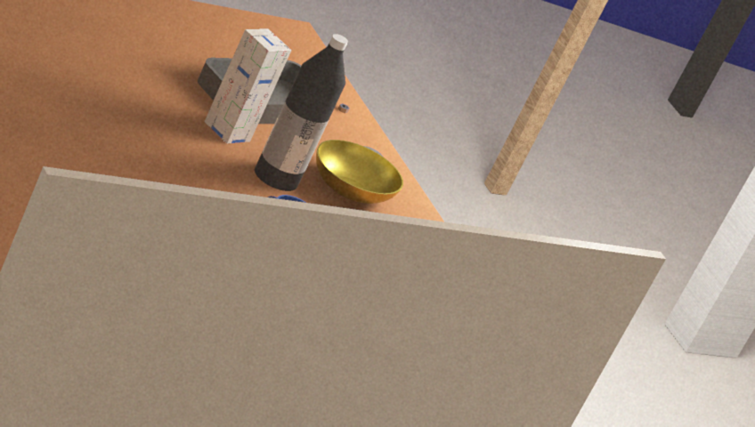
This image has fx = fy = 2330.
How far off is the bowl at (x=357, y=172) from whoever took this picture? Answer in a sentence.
That's 4.50 meters.

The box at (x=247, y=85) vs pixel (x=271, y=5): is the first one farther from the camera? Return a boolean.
false

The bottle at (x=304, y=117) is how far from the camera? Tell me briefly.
4.26 meters, roughly.

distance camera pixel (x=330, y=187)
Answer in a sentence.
I'd say 4.39 meters.

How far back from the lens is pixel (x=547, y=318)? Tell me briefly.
Approximately 3.92 meters.

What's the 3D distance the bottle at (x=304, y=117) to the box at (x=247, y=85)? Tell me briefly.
Straight line: 0.15 meters.

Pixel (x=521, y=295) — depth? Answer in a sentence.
The depth is 3.86 meters.

